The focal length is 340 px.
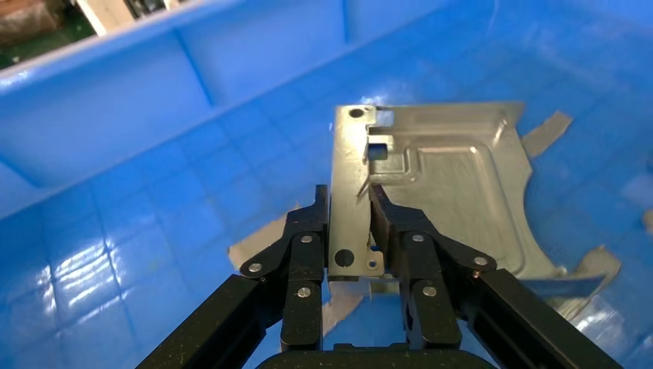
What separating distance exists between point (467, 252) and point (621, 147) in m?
0.21

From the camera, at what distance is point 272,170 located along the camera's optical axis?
251mm

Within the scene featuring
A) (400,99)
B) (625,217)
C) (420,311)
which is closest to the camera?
(420,311)

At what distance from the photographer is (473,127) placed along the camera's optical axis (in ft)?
0.75

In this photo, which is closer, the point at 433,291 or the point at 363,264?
the point at 433,291

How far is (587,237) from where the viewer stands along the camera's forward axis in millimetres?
203

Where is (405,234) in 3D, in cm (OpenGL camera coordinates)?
(2.9, -1.7, -12.4)

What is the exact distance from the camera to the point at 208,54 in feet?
0.82

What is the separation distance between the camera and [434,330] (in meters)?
0.08

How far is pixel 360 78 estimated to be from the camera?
0.31 metres

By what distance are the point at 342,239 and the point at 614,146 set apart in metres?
0.23

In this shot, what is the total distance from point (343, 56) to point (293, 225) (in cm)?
24.2

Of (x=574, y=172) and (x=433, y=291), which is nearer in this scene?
(x=433, y=291)

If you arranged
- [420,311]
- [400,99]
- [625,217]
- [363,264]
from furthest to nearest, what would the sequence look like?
1. [400,99]
2. [625,217]
3. [363,264]
4. [420,311]

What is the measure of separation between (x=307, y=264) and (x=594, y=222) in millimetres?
201

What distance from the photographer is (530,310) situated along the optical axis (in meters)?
0.09

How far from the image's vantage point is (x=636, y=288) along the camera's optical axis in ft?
0.60

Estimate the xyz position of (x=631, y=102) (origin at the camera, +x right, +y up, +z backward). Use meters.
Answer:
(0.239, 0.068, -0.261)

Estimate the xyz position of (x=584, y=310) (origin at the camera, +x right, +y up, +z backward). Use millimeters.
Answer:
(138, -66, -179)

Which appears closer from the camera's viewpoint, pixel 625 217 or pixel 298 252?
pixel 298 252

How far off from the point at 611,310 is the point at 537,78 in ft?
0.65

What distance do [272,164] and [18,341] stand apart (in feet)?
0.61

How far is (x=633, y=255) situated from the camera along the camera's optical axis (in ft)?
0.64
